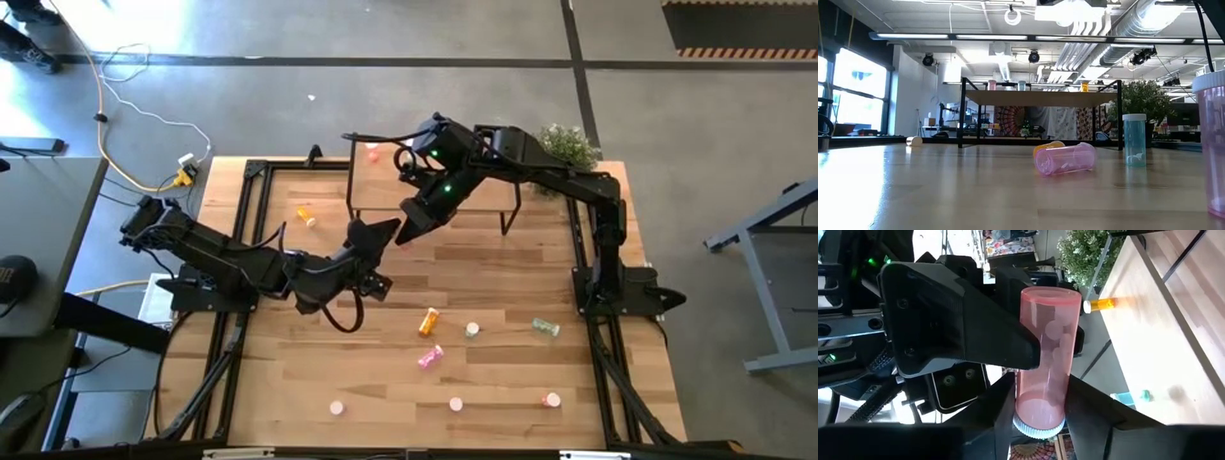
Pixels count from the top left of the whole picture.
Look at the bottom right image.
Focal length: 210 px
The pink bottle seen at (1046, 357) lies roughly 2.6 cm from the fingertips.
